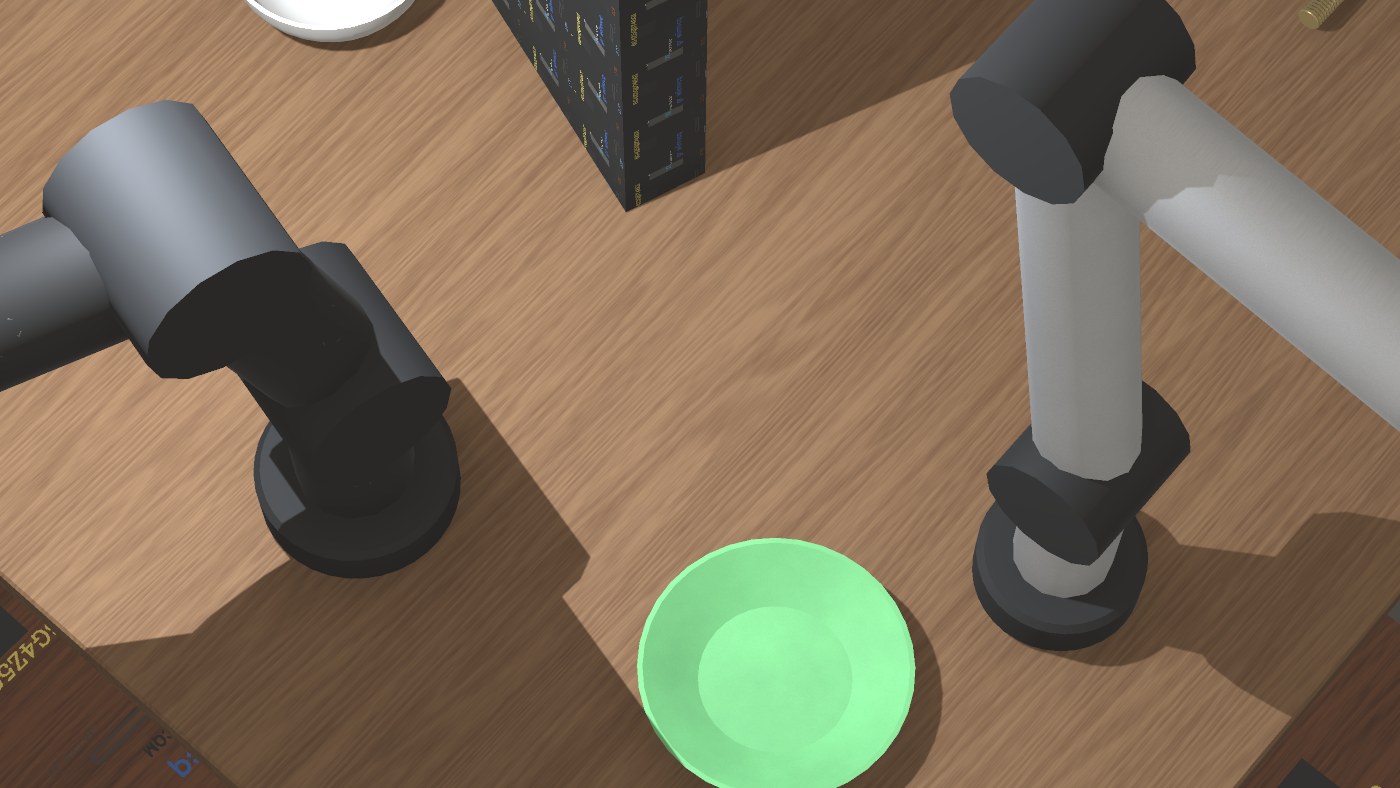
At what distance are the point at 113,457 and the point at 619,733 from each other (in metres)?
0.340

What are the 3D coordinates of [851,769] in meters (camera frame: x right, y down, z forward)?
(0.083, 0.206, 1.715)

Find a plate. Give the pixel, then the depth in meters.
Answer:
(776, 666), 1.760 meters

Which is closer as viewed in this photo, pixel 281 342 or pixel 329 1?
pixel 281 342

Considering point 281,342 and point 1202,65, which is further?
point 1202,65

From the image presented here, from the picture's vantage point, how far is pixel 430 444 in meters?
1.782

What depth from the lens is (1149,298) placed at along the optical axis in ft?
6.115

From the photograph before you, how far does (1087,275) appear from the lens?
144.5 centimetres

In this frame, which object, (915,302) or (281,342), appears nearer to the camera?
(281,342)

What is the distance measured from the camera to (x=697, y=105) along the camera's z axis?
1.818 m

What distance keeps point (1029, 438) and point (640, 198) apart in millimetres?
357

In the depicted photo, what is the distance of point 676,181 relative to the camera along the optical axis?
1886mm

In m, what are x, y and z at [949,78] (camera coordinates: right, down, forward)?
(0.154, -0.194, 1.927)

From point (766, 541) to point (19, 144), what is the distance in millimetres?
526

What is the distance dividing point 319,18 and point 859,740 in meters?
0.572

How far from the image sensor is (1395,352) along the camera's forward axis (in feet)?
4.315

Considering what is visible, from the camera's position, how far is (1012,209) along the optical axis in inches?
74.36

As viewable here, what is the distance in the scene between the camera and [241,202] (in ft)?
4.689
